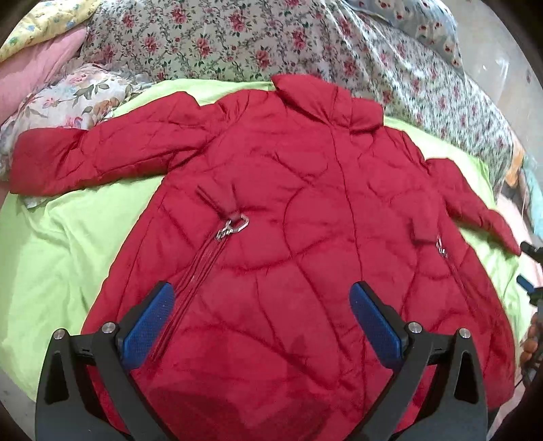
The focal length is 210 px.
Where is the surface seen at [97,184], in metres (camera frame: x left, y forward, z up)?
(0.251, 0.244, 0.057)

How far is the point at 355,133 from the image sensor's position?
0.37 meters

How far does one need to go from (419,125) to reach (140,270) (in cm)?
76.5

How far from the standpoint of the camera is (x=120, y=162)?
241 millimetres

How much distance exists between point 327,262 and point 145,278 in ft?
0.54

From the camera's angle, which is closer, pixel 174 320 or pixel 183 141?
pixel 174 320

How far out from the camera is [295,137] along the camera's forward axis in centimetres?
31.2

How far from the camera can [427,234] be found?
0.23 m

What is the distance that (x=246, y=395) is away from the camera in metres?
0.11

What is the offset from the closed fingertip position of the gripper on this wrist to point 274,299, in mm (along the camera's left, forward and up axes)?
(-11, 36, -30)

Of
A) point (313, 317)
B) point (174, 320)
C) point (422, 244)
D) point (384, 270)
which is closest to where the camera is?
point (174, 320)

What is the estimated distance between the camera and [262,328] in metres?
0.15

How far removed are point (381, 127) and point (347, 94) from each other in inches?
4.25

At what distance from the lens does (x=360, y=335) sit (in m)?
0.16

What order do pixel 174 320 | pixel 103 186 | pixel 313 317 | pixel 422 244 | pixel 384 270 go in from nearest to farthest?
pixel 174 320 < pixel 313 317 < pixel 384 270 < pixel 422 244 < pixel 103 186

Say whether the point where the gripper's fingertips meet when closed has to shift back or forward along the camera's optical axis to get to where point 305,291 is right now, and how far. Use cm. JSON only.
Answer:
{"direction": "forward", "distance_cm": 4.4}

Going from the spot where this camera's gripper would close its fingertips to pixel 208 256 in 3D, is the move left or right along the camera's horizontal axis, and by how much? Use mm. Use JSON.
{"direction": "left", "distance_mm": 48}

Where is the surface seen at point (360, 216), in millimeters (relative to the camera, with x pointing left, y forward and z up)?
(-122, 240, 7)

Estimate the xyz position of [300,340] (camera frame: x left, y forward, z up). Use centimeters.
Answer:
(-3.1, 14.9, -9.7)

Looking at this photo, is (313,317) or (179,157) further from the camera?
(179,157)

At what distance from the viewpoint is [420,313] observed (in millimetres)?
169

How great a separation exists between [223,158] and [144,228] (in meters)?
0.14

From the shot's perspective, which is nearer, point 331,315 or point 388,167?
point 331,315

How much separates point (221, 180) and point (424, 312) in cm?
28.1

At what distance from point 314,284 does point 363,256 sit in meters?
0.07

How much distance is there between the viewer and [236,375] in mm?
121

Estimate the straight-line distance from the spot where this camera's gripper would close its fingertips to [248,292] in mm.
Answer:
46
